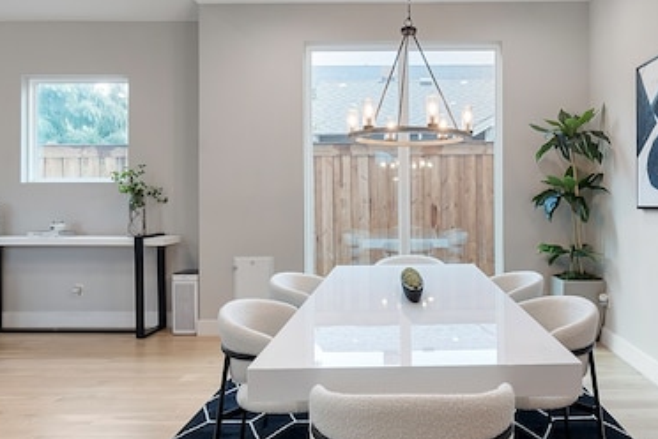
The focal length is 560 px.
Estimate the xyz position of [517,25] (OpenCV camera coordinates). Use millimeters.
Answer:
(1592, -1638, 4494)

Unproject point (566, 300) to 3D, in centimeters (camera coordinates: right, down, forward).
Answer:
(103, 35, 231)

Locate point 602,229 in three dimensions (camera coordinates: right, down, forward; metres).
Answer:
(2.16, 0.08, 4.15)

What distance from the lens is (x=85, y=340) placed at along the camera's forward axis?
5044 mm

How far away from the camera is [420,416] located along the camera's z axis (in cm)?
124

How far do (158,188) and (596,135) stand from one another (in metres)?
3.82

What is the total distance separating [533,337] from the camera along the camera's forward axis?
163 centimetres

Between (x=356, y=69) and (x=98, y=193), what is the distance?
104 inches

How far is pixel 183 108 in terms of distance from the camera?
533 centimetres

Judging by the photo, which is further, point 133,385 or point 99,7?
point 99,7

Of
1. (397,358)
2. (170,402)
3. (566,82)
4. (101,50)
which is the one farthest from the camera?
(101,50)

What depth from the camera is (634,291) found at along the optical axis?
3575 mm

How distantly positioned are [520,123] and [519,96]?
23cm

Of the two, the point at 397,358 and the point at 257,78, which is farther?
the point at 257,78

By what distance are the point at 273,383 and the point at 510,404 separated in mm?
576

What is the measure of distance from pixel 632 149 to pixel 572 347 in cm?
223

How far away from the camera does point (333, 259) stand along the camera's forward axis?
196 inches

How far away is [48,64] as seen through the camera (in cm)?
554

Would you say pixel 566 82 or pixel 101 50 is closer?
pixel 566 82

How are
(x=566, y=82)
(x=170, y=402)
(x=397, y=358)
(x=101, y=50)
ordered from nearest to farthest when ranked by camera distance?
(x=397, y=358), (x=170, y=402), (x=566, y=82), (x=101, y=50)

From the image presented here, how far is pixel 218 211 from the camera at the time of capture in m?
4.93

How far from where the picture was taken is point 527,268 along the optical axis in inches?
178

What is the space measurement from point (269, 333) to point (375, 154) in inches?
106
